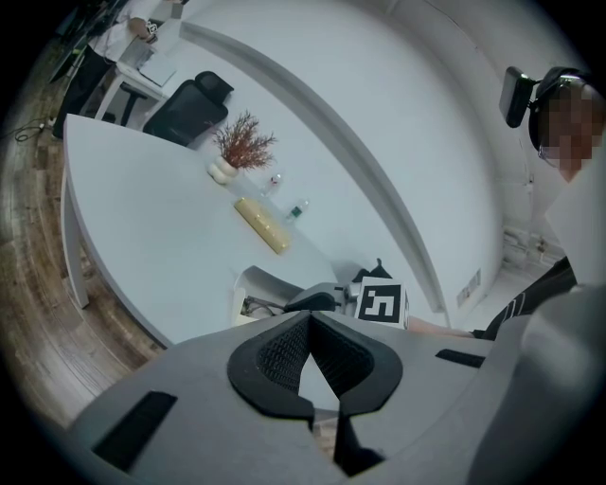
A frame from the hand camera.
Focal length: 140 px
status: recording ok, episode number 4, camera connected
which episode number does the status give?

the status says it's episode number 4.

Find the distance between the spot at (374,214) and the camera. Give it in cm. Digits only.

107.0

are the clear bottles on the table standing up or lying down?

the clear bottles look like they're standing upright.

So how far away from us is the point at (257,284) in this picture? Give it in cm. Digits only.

24.1

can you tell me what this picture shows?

it's a fisheye view over a white table with a vase of reddish dried branches, a yellow object and a couple of bottles, with a gripper in front and a person wearing a headset off to the right.

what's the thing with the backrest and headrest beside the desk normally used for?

it's normally used for sitting on while working at a desk.

